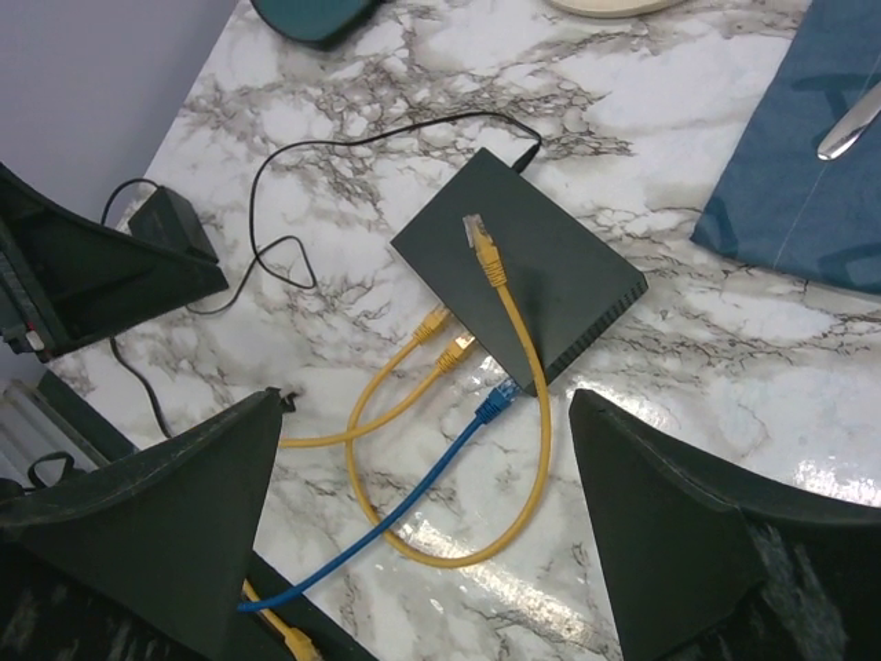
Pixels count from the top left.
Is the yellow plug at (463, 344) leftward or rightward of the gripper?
Right
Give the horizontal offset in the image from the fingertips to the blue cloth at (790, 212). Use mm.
Right by 204 mm
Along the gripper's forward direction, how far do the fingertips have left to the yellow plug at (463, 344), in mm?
148 mm
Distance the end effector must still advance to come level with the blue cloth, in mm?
165 mm
